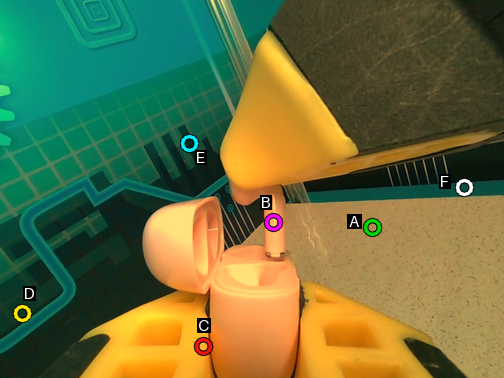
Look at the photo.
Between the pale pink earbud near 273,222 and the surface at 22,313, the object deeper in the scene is the surface at 22,313.
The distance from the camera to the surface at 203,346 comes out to 65 mm.
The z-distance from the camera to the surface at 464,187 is 586 mm.
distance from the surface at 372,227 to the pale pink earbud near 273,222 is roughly 548 mm
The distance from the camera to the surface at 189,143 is 659 mm.
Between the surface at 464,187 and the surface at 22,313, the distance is 750 mm.
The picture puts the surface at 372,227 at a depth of 584 mm.
